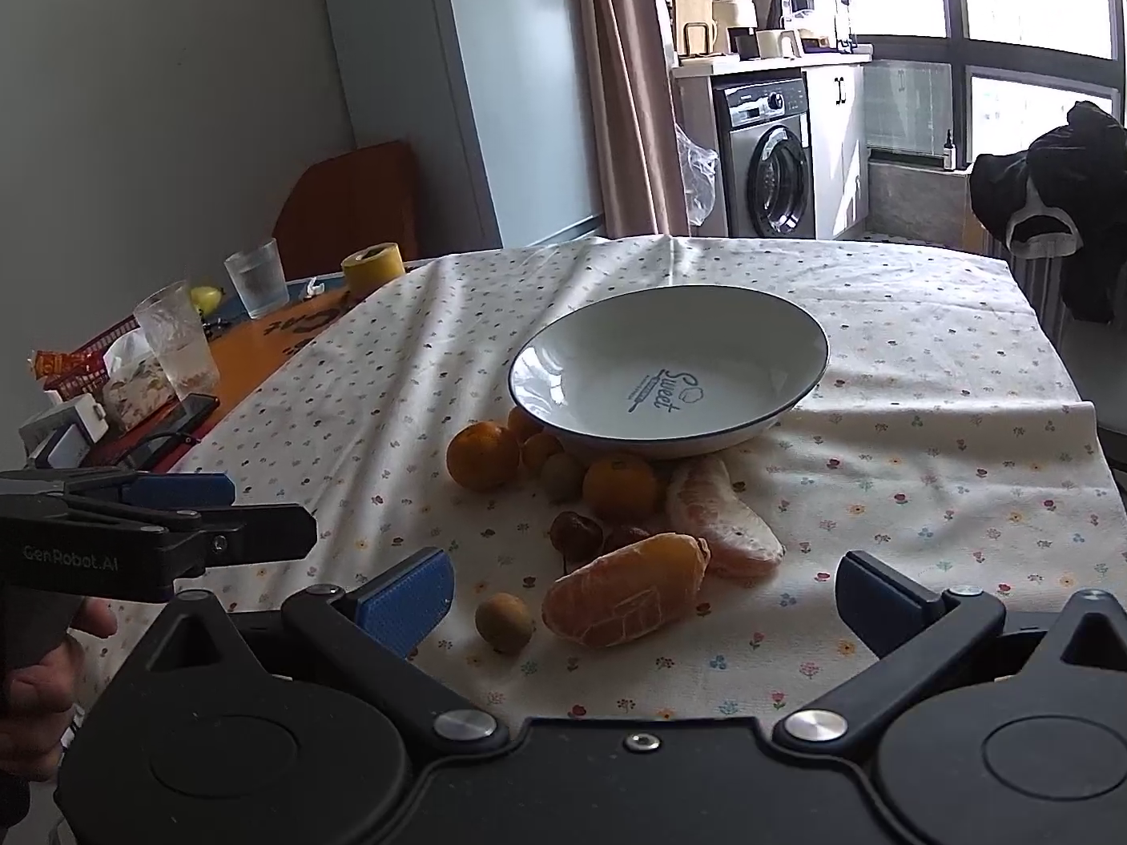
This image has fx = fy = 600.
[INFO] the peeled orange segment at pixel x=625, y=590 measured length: 7.6 centimetres.
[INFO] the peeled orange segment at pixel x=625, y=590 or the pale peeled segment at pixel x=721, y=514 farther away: The pale peeled segment.
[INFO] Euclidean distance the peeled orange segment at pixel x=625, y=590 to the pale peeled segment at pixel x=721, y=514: 6.6 centimetres.
